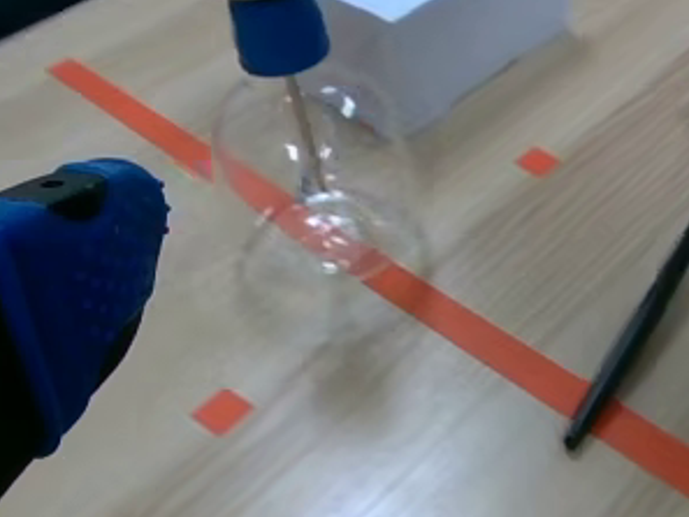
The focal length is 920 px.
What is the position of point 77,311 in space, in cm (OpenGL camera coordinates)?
(-2.9, -0.6, -10.3)

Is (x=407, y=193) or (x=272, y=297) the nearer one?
(x=272, y=297)

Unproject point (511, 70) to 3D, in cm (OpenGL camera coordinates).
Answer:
(10.5, 11.8, -56.1)

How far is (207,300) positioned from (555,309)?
0.552 feet

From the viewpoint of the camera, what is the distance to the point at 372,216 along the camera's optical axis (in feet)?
1.574

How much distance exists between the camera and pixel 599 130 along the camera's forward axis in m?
0.506

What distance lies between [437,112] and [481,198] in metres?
0.079

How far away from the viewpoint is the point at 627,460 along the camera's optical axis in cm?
35.6

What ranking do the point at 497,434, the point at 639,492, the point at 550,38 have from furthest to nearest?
1. the point at 550,38
2. the point at 497,434
3. the point at 639,492

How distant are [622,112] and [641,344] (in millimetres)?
182

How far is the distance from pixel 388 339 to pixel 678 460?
5.41 inches

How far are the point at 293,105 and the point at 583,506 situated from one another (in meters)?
0.201

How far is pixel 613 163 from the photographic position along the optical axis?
48.5cm

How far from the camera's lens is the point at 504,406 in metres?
0.384

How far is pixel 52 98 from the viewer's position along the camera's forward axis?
2.006ft

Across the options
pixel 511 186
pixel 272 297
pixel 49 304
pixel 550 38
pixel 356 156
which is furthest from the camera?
pixel 550 38

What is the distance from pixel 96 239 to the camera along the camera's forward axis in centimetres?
10.5

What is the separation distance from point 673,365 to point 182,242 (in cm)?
25.6

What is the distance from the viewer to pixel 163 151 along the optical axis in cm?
55.1

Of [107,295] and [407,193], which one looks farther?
[407,193]

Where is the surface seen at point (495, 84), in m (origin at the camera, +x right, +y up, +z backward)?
(0.093, 0.108, -0.553)

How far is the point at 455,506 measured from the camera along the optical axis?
1.165ft

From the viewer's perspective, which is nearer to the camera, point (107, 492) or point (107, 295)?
point (107, 295)
